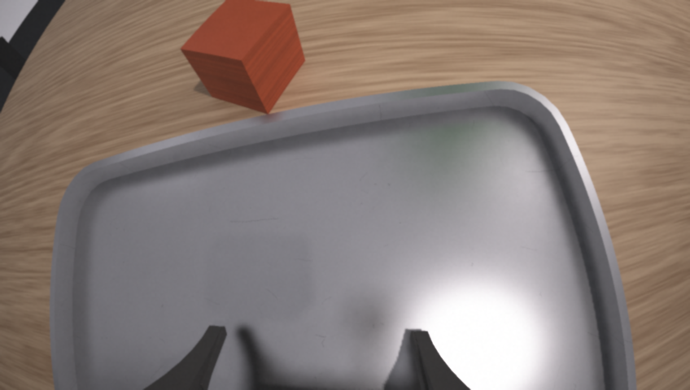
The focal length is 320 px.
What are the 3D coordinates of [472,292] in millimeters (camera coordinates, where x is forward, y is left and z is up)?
(128, -55, -42)

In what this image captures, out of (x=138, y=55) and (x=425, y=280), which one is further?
(x=138, y=55)

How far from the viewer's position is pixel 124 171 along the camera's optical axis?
0.542ft

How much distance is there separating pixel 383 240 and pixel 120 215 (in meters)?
0.149

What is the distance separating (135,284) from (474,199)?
0.177 m

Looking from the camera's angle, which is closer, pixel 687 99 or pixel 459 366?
pixel 459 366

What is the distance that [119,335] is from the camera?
132 mm

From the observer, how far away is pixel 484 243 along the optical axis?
135 millimetres

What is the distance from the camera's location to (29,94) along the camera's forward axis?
0.235 m

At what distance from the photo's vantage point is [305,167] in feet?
0.515

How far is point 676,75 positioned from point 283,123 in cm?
33.6

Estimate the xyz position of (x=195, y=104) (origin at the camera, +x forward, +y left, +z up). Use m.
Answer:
(0.185, 0.095, 0.058)

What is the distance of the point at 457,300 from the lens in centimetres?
12.7

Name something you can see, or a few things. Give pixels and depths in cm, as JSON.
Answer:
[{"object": "tray", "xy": [346, 251], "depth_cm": 14.0}, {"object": "cube", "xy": [246, 53], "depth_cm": 13.5}]

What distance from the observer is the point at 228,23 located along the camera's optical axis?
147 mm

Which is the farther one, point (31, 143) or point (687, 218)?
point (31, 143)

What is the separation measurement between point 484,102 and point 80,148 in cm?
27.8

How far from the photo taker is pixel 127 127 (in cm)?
18.7
